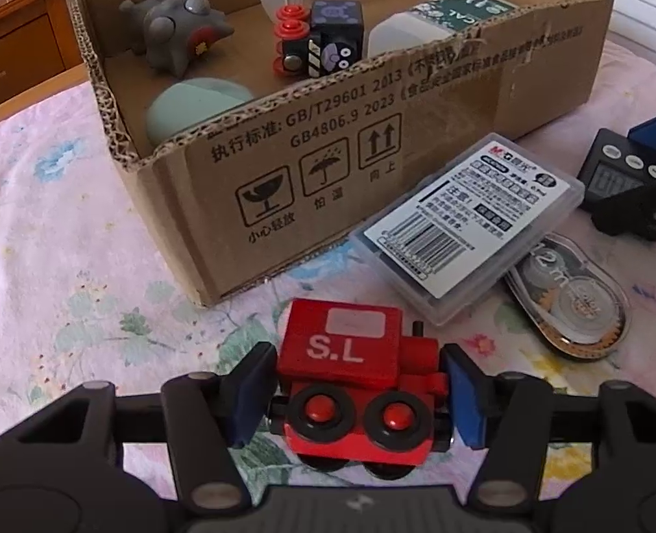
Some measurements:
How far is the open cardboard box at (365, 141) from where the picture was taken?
Maybe 17.1 cm.
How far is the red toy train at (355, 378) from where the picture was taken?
Maybe 13.0 cm.
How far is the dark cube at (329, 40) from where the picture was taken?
Maybe 23.7 cm.
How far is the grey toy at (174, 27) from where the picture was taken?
Maybe 25.8 cm.
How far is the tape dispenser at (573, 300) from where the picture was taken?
Maybe 16.8 cm.
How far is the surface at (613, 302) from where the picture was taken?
Maybe 16.7 cm.
